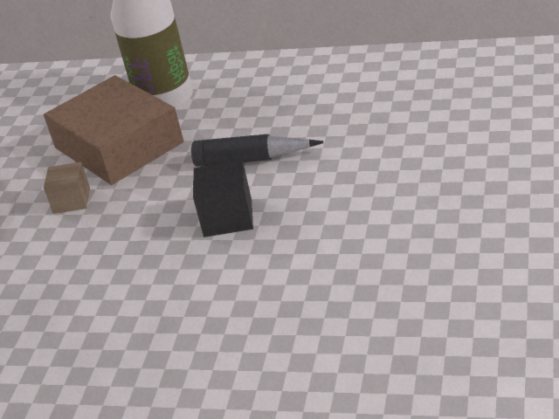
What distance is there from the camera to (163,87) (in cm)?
82.9

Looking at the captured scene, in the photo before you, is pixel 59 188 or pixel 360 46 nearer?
pixel 59 188

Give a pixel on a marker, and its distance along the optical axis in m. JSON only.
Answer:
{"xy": [245, 148], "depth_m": 0.756}

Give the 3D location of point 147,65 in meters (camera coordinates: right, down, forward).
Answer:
(-0.097, -0.105, 0.816)

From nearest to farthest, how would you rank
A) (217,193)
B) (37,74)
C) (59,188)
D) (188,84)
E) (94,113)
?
(217,193) < (59,188) < (94,113) < (188,84) < (37,74)

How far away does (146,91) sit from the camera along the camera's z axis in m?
0.83

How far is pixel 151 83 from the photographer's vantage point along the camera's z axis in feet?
2.71

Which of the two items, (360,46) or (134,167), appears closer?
(134,167)

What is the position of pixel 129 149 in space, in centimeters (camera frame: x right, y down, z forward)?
(-10.3, -4.1, 77.1)

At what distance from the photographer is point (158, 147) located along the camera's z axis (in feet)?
2.58

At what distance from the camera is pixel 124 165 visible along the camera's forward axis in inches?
30.43

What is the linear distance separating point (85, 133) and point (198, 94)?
4.42 inches

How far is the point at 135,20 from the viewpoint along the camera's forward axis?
795mm

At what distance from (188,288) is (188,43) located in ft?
1.85

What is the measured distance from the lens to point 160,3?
2.626ft

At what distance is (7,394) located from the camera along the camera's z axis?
626 mm

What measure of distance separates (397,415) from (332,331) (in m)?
0.07

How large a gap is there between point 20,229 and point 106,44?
49.7 centimetres
